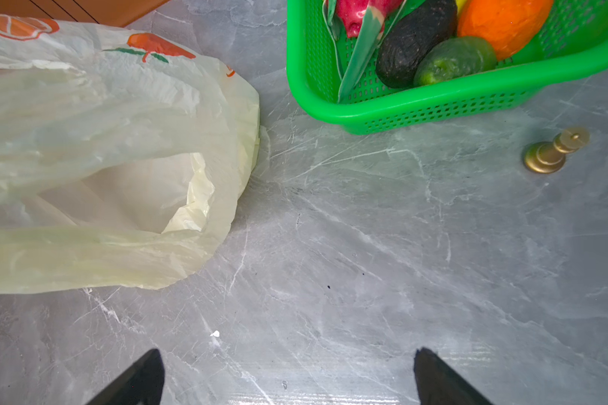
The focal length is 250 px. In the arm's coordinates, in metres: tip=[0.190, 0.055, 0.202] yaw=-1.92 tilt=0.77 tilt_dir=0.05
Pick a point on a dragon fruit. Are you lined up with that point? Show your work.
Dragon fruit: at (347, 16)
Where the gripper would land if lowered vertically: (349, 308)
Offset right in the picture ~ 0.022 m
Offset up in the picture ~ 0.300 m
Picture right, in the arm's axes = (cos(yaw), sin(yaw)) = (cos(-1.92), sin(-1.92)) = (-0.342, -0.940)
Picture up, in the arm's axes = (-sin(yaw), cos(yaw)) = (0.940, -0.342)
Move = offset right * picture right + offset up * picture up = 0.022 * (-0.342, -0.940) + 0.300 * (0.940, -0.342) = (0.274, -0.123) m
Target = tip + move = (0.190, 0.055) + (0.274, -0.123) = (0.464, -0.068) m
Length of the move = sqrt(0.274**2 + (-0.123)**2) = 0.300 m
Lined up (within 0.02 m)? 0.300 >= 0.02, so no
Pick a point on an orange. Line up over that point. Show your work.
Orange: at (507, 22)
Where the gripper would land if lowered vertically: (349, 308)
Offset right in the picture ~ 0.160 m
Offset up in the picture ~ 0.238 m
Picture right, in the arm's axes = (cos(yaw), sin(yaw)) = (cos(-1.92), sin(-1.92)) = (-0.342, -0.940)
Picture up, in the arm's axes = (-sin(yaw), cos(yaw)) = (0.940, -0.342)
Move = offset right * picture right + offset up * picture up = 0.160 * (-0.342, -0.940) + 0.238 * (0.940, -0.342) = (0.169, -0.232) m
Target = tip + move = (0.190, 0.055) + (0.169, -0.232) = (0.359, -0.177) m
Length of the move = sqrt(0.169**2 + (-0.232)**2) = 0.287 m
Lined up already (within 0.02 m)? 0.287 >= 0.02, so no
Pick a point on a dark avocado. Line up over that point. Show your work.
Dark avocado: at (427, 27)
Where the gripper would land if lowered vertically: (349, 308)
Offset right in the picture ~ 0.096 m
Offset up in the picture ~ 0.250 m
Picture right, in the arm's axes = (cos(yaw), sin(yaw)) = (cos(-1.92), sin(-1.92)) = (-0.342, -0.940)
Picture up, in the arm's axes = (-sin(yaw), cos(yaw)) = (0.940, -0.342)
Move = offset right * picture right + offset up * picture up = 0.096 * (-0.342, -0.940) + 0.250 * (0.940, -0.342) = (0.202, -0.176) m
Target = tip + move = (0.190, 0.055) + (0.202, -0.176) = (0.392, -0.121) m
Length of the move = sqrt(0.202**2 + (-0.176)**2) = 0.268 m
Lined up already (within 0.02 m)? 0.268 >= 0.02, so no
